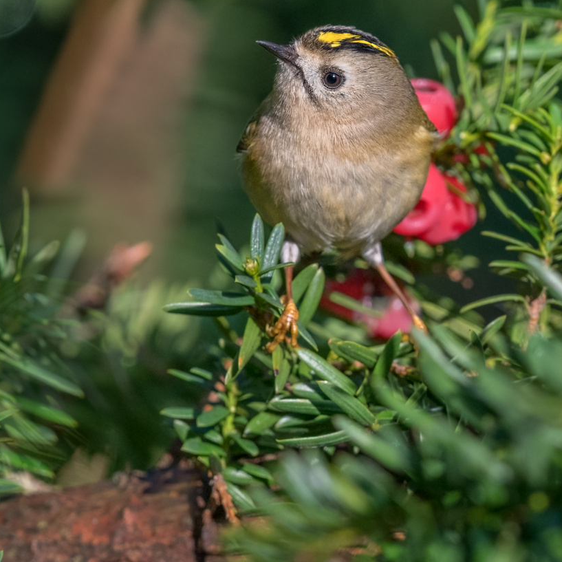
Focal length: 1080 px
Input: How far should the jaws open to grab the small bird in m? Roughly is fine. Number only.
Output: 0.05
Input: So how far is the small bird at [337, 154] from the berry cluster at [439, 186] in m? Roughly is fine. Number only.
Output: 0.05
